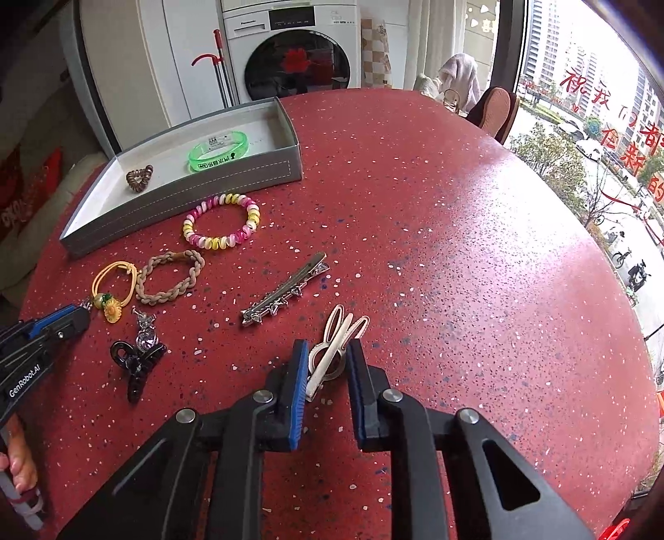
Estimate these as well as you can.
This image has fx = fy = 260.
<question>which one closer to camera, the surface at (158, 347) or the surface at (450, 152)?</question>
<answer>The surface at (158, 347).</answer>
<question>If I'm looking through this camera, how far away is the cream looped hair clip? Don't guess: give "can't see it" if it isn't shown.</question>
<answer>131 mm.</answer>
